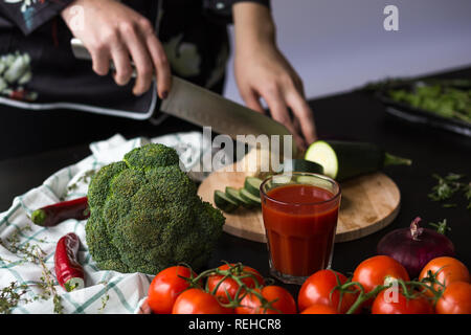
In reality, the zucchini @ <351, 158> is 4.7 cm wide.
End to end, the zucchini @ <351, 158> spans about 13.6 cm.
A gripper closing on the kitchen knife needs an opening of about 4.1 cm.
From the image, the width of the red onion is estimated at 7.6 cm.
